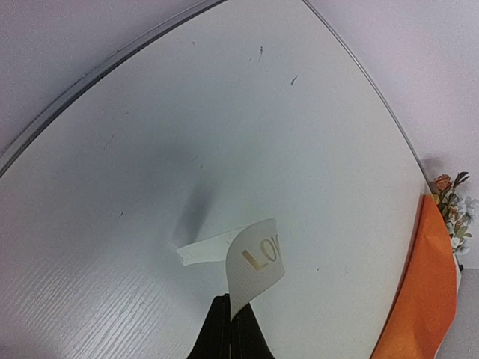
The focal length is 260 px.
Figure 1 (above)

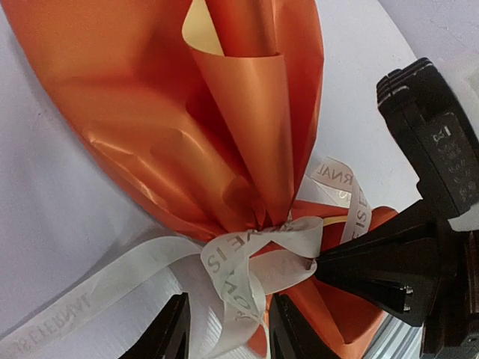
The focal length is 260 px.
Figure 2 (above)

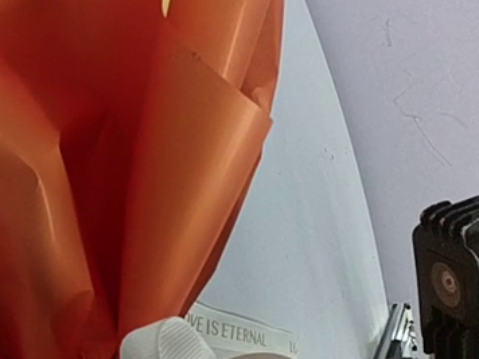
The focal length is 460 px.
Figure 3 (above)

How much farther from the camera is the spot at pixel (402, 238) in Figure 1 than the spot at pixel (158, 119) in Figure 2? 310 mm
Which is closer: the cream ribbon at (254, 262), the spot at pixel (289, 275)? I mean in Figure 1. the cream ribbon at (254, 262)
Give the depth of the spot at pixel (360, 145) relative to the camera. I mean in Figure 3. 749 mm
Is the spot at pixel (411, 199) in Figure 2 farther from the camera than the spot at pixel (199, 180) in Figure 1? yes
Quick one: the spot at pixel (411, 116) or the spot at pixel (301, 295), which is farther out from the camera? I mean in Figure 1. the spot at pixel (411, 116)
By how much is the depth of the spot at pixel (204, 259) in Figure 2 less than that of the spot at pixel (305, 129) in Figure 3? 398 mm
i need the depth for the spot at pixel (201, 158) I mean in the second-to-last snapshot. 115 mm
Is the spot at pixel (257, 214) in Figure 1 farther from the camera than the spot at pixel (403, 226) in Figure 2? yes
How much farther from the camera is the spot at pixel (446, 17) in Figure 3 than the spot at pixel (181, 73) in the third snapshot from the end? 396 mm
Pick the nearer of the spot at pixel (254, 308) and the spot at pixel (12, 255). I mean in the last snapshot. the spot at pixel (12, 255)
